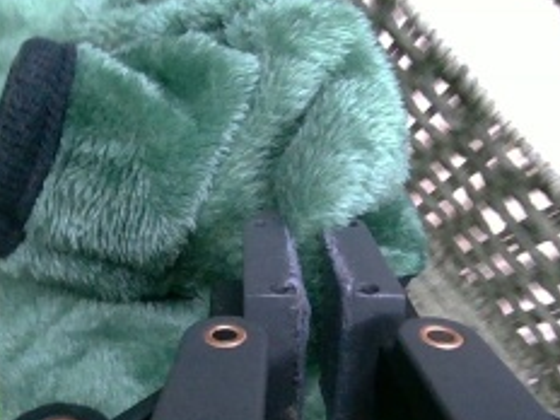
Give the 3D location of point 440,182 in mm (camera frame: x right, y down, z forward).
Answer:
(53, -9, 177)

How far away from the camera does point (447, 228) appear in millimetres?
187

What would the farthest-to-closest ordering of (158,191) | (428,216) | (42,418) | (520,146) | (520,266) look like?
1. (428,216)
2. (520,266)
3. (520,146)
4. (158,191)
5. (42,418)

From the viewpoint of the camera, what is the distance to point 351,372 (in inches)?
3.15

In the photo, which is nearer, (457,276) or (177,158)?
(177,158)

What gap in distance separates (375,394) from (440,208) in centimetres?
11.5

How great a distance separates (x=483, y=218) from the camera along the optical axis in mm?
170

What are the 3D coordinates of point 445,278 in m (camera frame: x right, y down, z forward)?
(0.061, 0.026, 0.198)

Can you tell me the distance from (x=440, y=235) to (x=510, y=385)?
0.134 m

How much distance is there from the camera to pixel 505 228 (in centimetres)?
16.4

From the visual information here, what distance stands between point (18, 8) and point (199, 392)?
13.7cm

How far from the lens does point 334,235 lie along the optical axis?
0.096 meters

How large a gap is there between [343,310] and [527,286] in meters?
0.116

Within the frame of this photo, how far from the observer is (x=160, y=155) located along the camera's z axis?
0.339ft

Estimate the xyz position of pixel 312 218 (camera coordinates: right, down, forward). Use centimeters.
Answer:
(0.6, 0.2, 9.9)

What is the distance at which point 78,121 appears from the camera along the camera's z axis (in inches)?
4.03

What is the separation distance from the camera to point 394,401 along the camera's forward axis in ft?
0.244

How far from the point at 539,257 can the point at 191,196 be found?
4.39 inches

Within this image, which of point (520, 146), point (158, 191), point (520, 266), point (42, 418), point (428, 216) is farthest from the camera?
point (428, 216)

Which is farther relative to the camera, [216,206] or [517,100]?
[517,100]

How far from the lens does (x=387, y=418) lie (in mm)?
77

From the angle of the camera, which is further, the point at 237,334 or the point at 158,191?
the point at 158,191

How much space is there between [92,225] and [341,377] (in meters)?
0.055
